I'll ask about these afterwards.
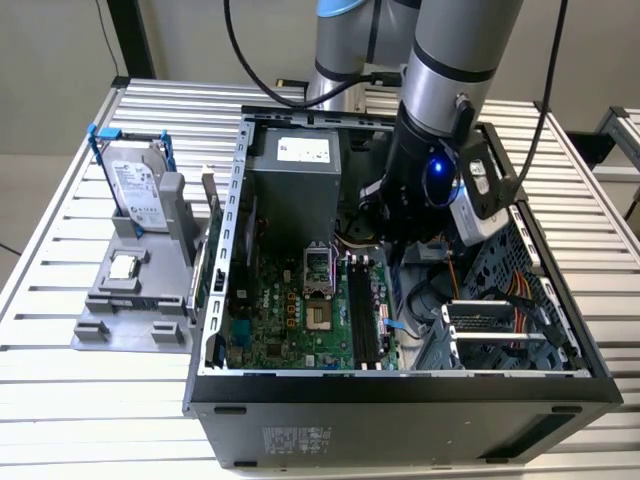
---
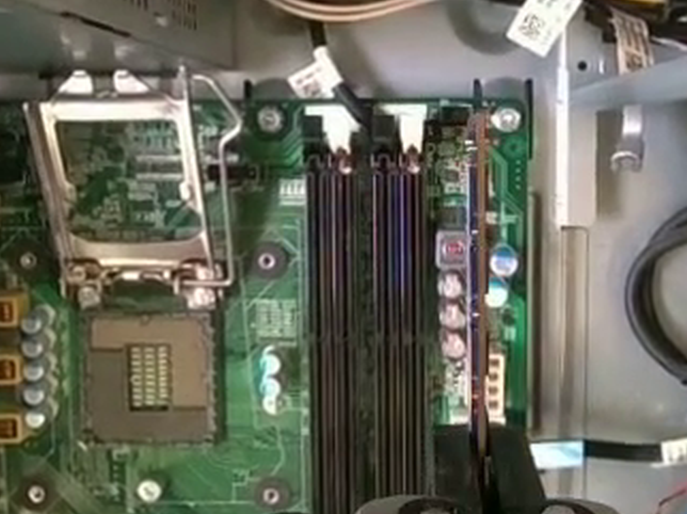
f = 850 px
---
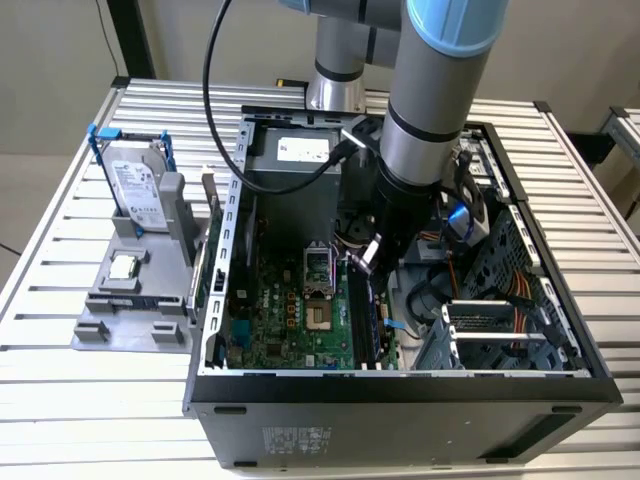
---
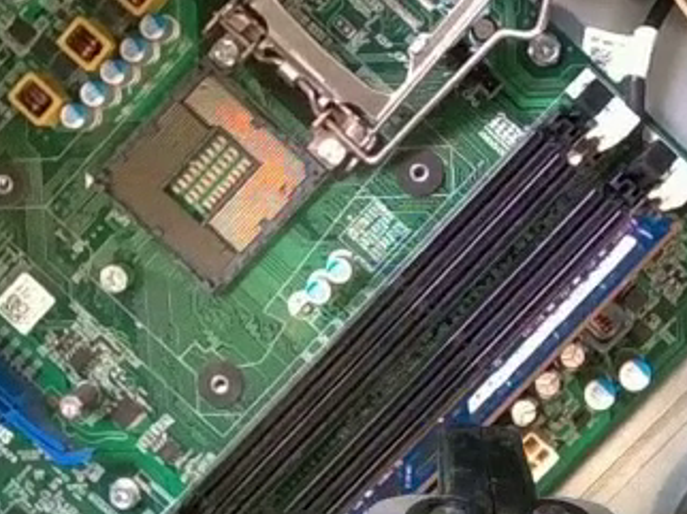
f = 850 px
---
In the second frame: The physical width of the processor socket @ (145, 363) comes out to 39mm.
